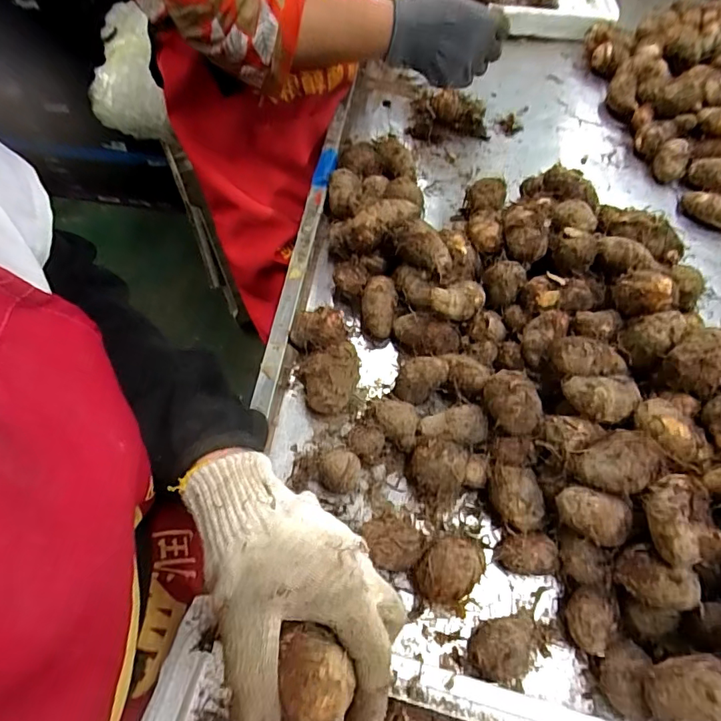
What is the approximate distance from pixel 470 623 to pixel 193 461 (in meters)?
0.28

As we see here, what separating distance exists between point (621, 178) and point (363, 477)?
569 millimetres

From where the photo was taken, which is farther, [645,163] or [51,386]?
[645,163]

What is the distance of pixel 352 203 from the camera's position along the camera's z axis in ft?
1.96

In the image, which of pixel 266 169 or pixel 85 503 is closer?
pixel 85 503

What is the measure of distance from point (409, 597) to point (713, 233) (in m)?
0.59

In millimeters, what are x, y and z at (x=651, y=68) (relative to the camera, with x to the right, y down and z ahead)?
(426, -428, 729)

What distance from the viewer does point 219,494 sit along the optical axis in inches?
10.46

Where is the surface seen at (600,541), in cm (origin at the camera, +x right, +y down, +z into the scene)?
(18.9, 14.3, 39.3)

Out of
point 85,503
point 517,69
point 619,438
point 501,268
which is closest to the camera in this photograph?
point 85,503

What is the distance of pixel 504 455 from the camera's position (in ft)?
1.48

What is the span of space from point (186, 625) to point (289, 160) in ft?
1.94

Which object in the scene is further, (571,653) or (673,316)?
(673,316)

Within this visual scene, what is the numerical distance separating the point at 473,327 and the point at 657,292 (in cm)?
17.0

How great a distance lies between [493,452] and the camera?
0.46 meters

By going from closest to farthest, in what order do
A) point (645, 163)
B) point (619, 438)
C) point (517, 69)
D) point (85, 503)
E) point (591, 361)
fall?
point (85, 503) < point (619, 438) < point (591, 361) < point (645, 163) < point (517, 69)

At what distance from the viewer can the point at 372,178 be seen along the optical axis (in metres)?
0.63

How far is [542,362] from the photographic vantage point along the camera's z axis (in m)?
0.48

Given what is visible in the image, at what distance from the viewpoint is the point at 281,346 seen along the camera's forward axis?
505 mm

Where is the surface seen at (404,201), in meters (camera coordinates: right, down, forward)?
(0.049, -0.177, 0.557)

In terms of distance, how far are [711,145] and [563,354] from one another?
17.70 inches

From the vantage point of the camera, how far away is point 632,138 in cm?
70.7

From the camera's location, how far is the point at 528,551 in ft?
1.34
